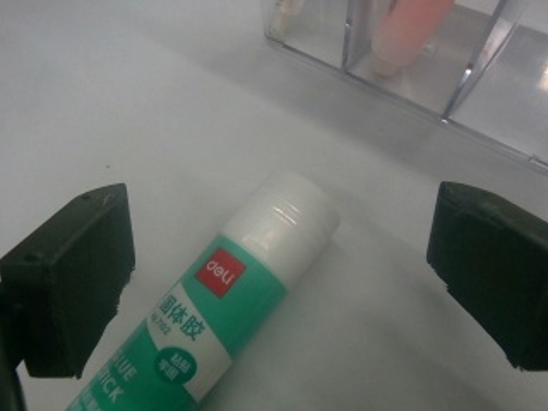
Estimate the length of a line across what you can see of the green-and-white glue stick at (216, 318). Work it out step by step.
Actual size ~ 2.3 cm
Opposite edges: (176, 284), (245, 343)
Size in the image = sqrt((245 - 176)**2 + (343 - 284)**2) = 91 px
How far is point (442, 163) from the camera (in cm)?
12.5
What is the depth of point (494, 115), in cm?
13.0
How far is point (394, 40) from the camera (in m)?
0.118
